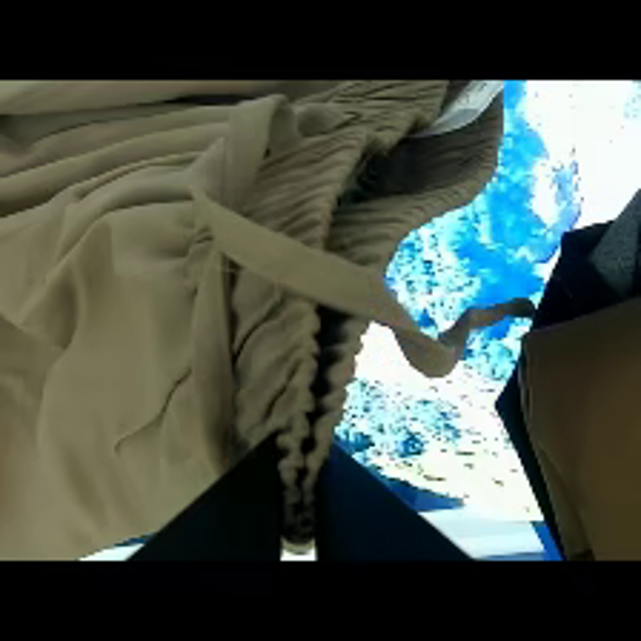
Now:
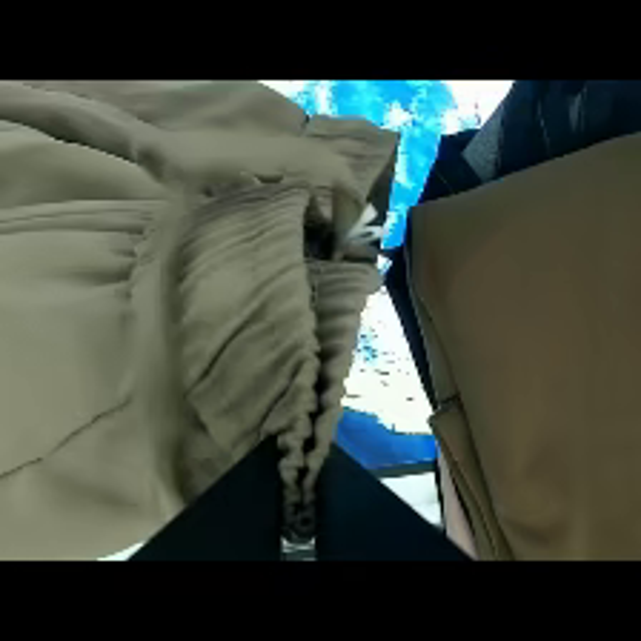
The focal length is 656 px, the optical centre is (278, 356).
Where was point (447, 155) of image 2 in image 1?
[572, 258]
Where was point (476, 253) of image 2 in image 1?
[610, 391]
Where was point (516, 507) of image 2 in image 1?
out of view
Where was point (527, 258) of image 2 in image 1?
out of view
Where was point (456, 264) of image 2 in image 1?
[584, 404]
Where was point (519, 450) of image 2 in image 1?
out of view
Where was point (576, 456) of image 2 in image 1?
out of view
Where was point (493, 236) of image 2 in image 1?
[633, 370]
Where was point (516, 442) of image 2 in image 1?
out of view
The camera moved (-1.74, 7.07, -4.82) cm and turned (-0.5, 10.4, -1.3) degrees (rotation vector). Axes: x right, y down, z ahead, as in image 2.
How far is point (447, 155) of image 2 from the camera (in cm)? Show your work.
In image 1: (572, 258)
Lens distortion: small
Without the rotation = (572, 258) rotated by (0.5, -10.4, 1.3) degrees = (441, 263)
Parallax in y = 263 - 155 = 108 px
Pixels from centre = 263 - 356 = -93 px
Depth = (focal length * move down - pixels from centre * move ahead) / parallax = (656 * 7.07 - (-93) * (-4.82)) / 108 = (4637.92 - 448.26) / 108 = 4189.66 / 108 = 38.8 cm
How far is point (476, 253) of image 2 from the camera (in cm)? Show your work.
In image 1: (610, 391)
Lens distortion: small
Without the rotation = (610, 391) rotated by (0.5, -10.4, 1.3) degrees = (471, 389)
Parallax in y = 389 - 253 = 136 px
Pixels from centre = 389 - 356 = 33 px
Depth = (focal length * move down - pixels from centre * move ahead) / parallax = (656 * 7.07 - 33 * (-4.82)) / 136 = (4637.92 - (-159.06)) / 136 = 4796.98 / 136 = 35.3 cm
